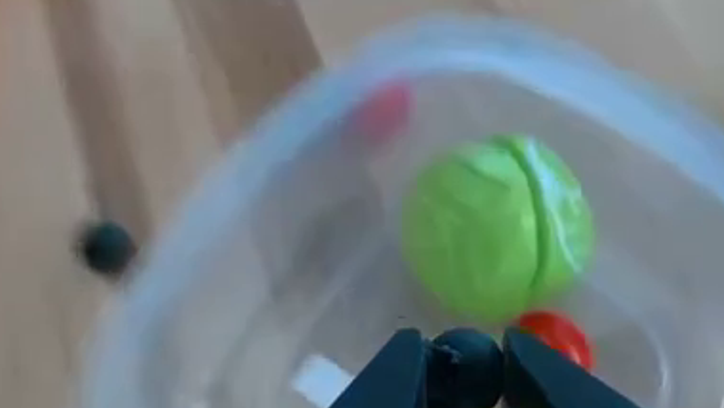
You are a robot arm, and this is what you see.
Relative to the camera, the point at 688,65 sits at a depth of 24.7 centimeters.
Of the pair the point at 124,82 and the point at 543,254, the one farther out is the point at 124,82.
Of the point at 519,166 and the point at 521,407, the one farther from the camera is the point at 519,166.
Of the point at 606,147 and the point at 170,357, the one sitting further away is the point at 606,147.
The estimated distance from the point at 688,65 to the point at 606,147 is 5.7 centimeters.
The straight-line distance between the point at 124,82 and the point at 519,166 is 14.6 centimeters.
